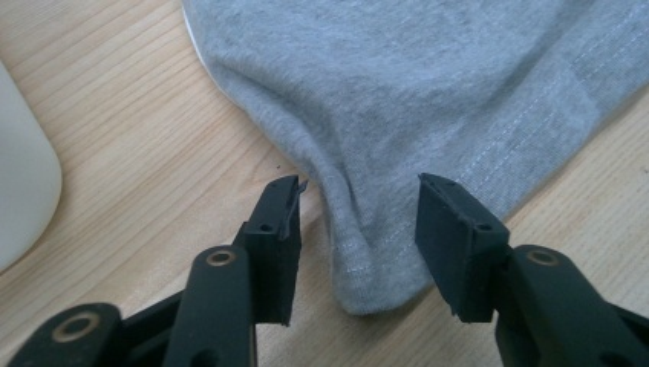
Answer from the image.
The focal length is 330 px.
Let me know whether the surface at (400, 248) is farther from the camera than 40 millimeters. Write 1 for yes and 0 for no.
1

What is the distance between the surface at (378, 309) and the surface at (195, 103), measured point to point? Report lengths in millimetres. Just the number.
110

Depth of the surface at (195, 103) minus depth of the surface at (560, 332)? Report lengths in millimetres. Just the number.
95

